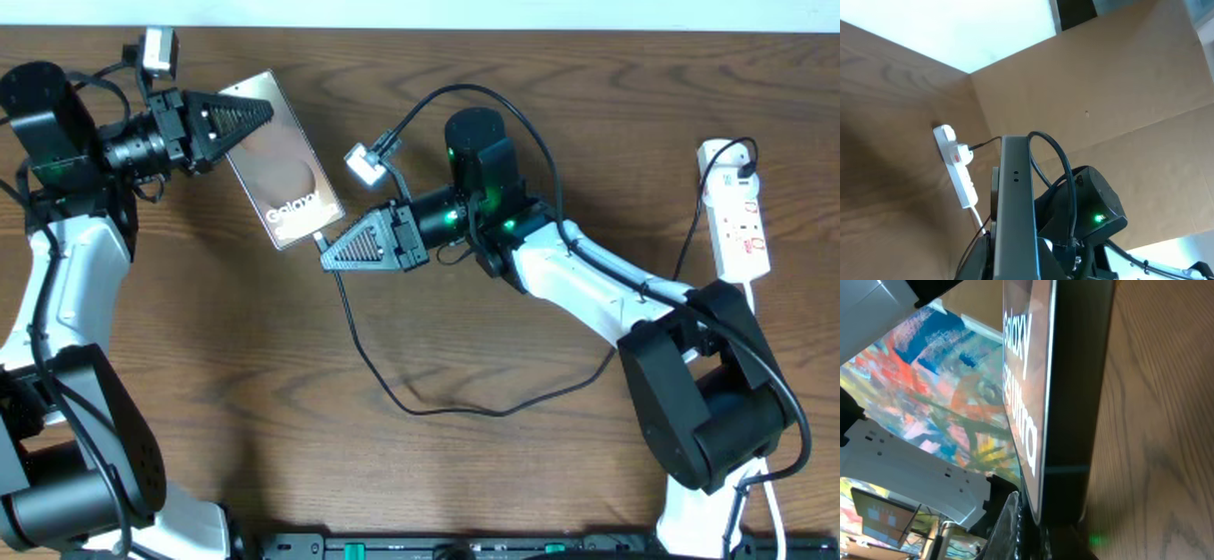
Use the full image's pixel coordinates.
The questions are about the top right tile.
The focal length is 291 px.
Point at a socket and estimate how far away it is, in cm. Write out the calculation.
Position in the image: (957, 163)
Edges: (945, 124), (976, 203)
Span in the image = sqrt((976 - 945)^2 + (203 - 124)^2) = 85 px
True span: about 20.7 cm
Depth = focal length * true span / span in the image = 291 * 20.7 / 85 = 70.9 cm
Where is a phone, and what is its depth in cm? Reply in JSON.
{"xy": [1017, 213], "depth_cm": 8.8}
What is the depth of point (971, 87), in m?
1.069
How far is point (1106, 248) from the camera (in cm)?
34.5
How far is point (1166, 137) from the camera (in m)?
0.975
